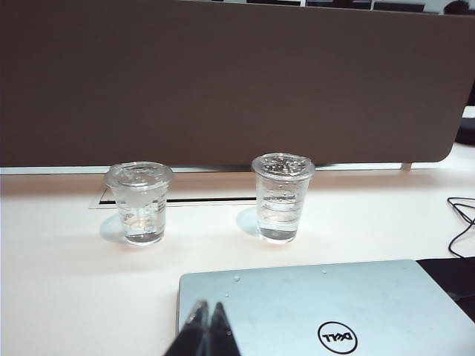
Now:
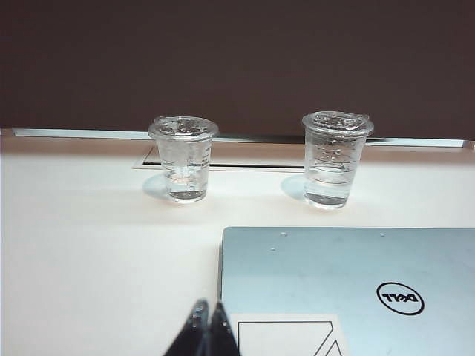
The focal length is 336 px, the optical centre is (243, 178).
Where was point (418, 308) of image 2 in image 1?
[353, 346]
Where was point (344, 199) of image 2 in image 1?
[294, 232]
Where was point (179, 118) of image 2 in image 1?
[134, 164]
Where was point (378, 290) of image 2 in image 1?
[319, 331]
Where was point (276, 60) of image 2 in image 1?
[228, 97]
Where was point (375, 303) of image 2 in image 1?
[316, 345]
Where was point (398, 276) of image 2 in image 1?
[336, 314]
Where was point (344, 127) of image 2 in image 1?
[289, 173]
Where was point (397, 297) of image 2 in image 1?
[335, 336]
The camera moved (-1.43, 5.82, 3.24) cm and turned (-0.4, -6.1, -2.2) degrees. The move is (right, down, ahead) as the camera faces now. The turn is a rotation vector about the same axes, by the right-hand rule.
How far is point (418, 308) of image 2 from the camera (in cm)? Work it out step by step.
Same point in image 1: (353, 346)
Lens distortion: small
With the camera's turn undone = (353, 346) rotated by (0.4, 6.1, 2.2) degrees = (387, 355)
Parallax in y = 355 − 308 = 47 px
Pixels from centre = 355 − 178 = 177 px
Depth = (focal length × move down − pixels from centre × move ahead) ÷ parallax = (336 × 5.82 − 177 × 3.24) ÷ 47 = (1955.52 − 573.48) ÷ 47 = 1382.04 ÷ 47 = 29.4 cm
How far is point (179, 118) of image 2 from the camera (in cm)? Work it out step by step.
Same point in image 1: (134, 164)
Lens distortion: small
With the camera's turn undone = (134, 164) rotated by (0.4, 6.1, 2.2) degrees = (173, 159)
Parallax in y = 159 − 118 = 41 px
Pixels from centre = 159 − 178 = -19 px
Depth = (focal length × move down − pixels from centre × move ahead) ÷ parallax = (336 × 5.82 − (-19) × 3.24) ÷ 41 = (1955.52 − (-61.56)) ÷ 41 = 2017.08 ÷ 41 = 49.2 cm
